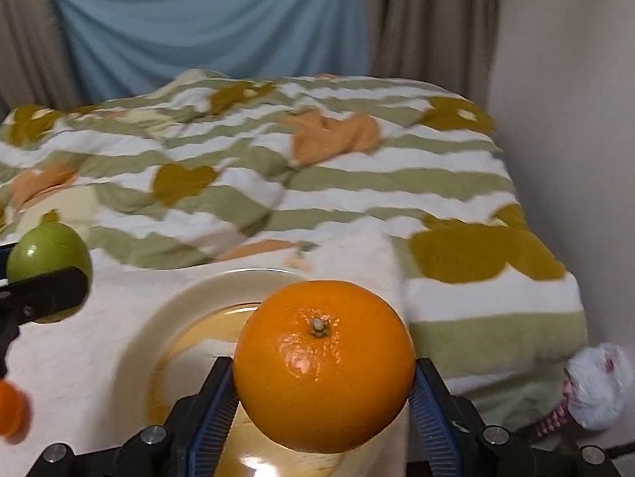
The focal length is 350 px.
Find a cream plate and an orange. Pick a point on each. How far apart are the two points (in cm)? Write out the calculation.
Cream plate: at (220, 292), depth ≈ 28.1 cm
Orange: at (322, 370), depth ≈ 9.2 cm
Offset across the image ≈ 8.3 cm
Depth offset = 28.1 − 9.2 = 18.9 cm
Total distance = √(offset across the image² + depth offset²) = √(8.3² + 18.9²) = 20.6 cm
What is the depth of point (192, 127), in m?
0.922
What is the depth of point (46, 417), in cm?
23.2
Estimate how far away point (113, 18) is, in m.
0.984
